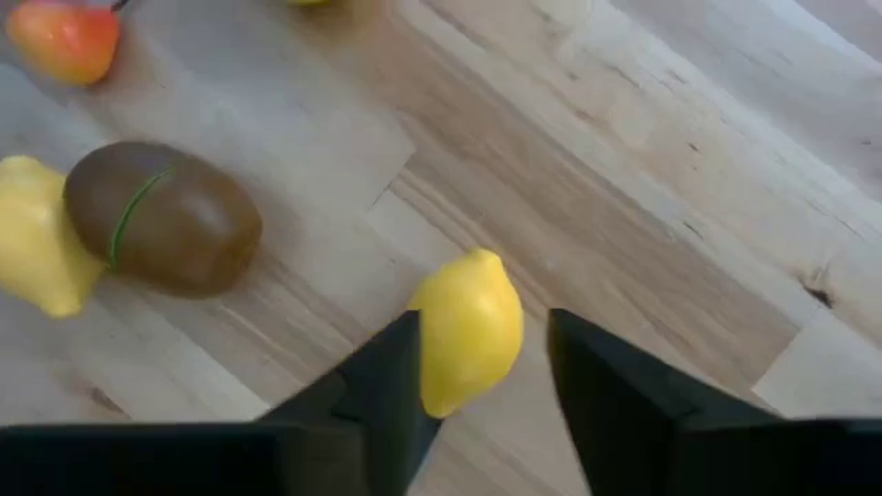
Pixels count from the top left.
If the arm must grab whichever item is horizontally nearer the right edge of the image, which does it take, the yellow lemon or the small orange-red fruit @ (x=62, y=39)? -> the yellow lemon
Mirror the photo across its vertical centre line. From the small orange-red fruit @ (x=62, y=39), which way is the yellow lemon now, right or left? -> left
